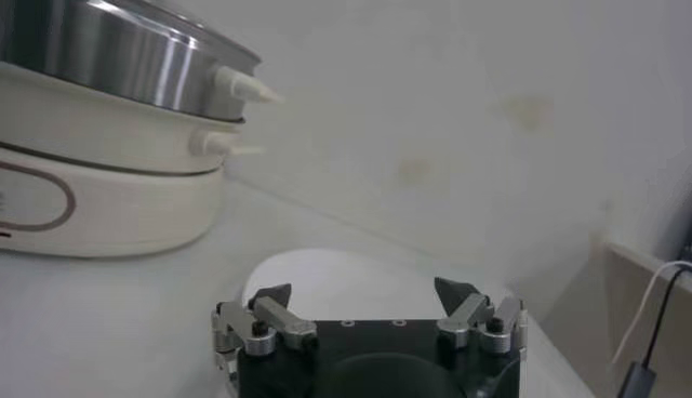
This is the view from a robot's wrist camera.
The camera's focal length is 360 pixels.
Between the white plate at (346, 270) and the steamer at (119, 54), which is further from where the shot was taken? The white plate
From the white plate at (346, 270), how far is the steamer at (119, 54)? 32.2 cm
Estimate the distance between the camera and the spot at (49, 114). 25.5 cm
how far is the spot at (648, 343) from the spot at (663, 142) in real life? 35.8 cm
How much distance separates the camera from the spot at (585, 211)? 66.3 cm
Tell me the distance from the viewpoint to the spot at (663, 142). 62.8 cm
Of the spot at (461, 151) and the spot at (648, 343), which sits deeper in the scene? The spot at (461, 151)
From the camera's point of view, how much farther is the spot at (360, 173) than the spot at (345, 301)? 28.2 cm
